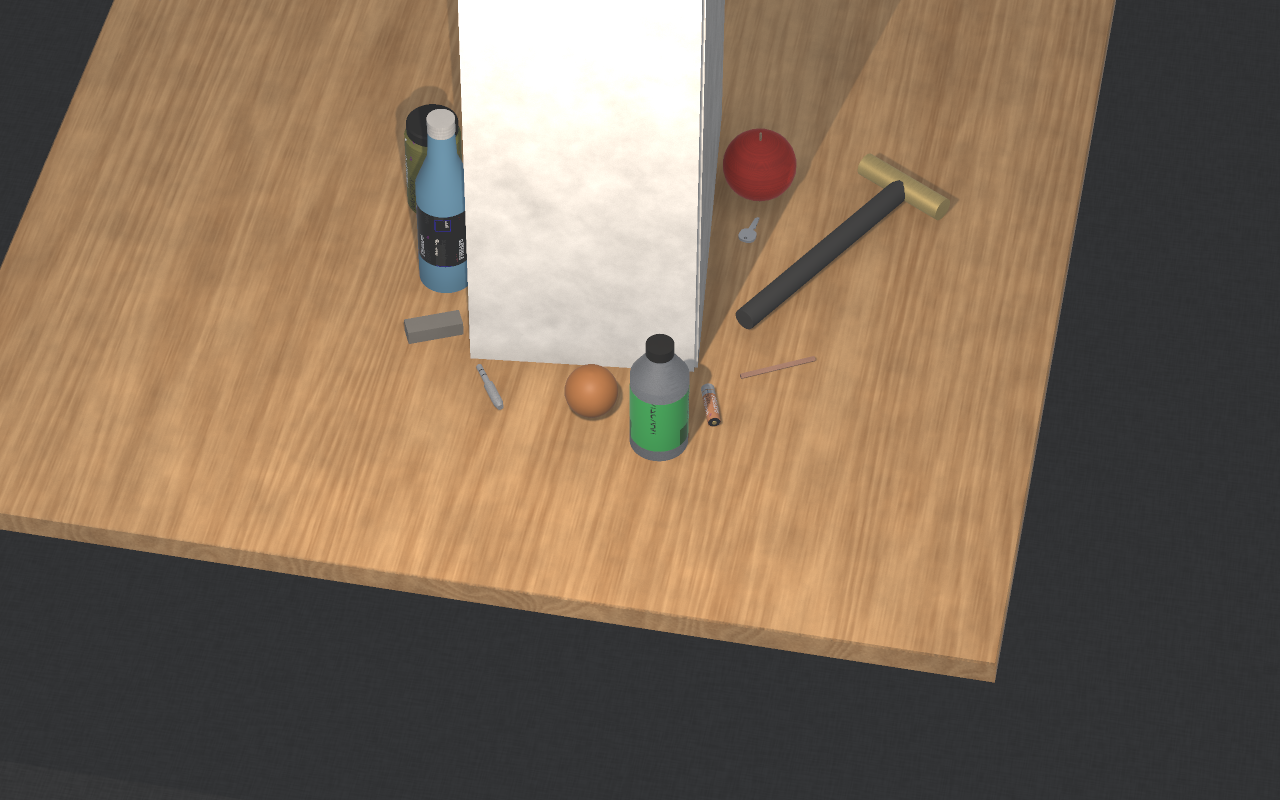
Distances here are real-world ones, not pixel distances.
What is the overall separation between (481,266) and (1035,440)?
0.610 meters

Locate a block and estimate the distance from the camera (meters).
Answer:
[433, 326], 4.466 meters

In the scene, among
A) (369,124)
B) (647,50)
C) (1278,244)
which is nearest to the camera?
(647,50)

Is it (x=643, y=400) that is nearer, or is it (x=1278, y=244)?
(x=643, y=400)

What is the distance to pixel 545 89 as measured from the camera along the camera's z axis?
13.662 ft

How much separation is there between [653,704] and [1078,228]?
979 mm

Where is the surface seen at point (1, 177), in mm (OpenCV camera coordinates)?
(-847, -295, 5528)

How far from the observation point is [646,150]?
13.827 ft

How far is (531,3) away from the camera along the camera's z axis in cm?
408.2

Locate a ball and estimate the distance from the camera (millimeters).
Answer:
(591, 390), 4359 millimeters

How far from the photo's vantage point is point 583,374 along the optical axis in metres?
4.366

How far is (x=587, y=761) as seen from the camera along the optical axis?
486.5 centimetres

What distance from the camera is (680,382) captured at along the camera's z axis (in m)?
4.290

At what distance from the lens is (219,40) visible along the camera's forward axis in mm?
4801

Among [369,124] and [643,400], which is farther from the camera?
[369,124]

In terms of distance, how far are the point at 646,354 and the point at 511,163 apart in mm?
240

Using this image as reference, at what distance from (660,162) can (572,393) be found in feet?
0.947

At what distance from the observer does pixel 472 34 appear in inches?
162.12

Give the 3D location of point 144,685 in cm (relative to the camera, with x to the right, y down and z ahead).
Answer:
(-58.7, 33.8, 493.9)
